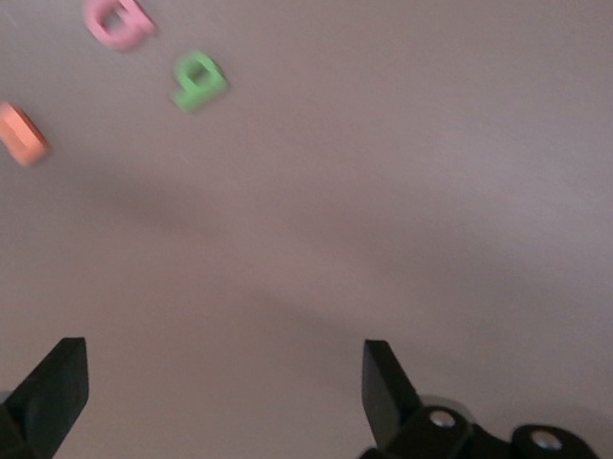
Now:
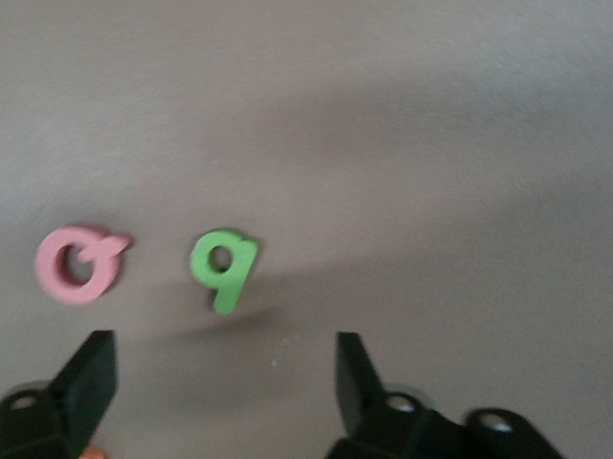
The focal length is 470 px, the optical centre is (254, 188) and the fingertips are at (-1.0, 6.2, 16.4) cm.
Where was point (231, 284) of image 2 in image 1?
[198, 96]
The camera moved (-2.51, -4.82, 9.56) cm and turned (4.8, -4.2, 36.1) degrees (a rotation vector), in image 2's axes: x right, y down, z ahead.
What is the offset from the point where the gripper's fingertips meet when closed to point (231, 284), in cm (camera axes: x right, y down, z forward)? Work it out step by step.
Match in image 1: (198, 96)
Lens distortion: small
Corrected for the turn = (198, 96) rotated by (-4.8, 4.2, -36.1) degrees = (200, 174)
Parallax in y = 174 − 284 = -110 px
Pixels from centre = 174 − 188 = -14 px
Depth = (focal length × move down − pixels from centre × move ahead) ÷ parallax = (470 × (-4.82) − (-14) × 9.56) ÷ (-110) = (-2265.4 − (-133.84)) ÷ (-110) = -2131.56 ÷ (-110) = 19.4 cm
Right of the camera = (x − centre x) × depth ÷ focal length = (231 − 254) × 19.4 ÷ 470 = -0.9 cm
Down from the camera = (y − centre y) × depth ÷ focal length = (284 − 188) × 19.4 ÷ 470 = 4.0 cm
Offset = (right, down, depth) − fingertips = (-0.9, 4.0, 19.4) − (-1.0, 6.2, 16.4) = (0.1, -2.2, 3.0) cm
Between the fingers? no
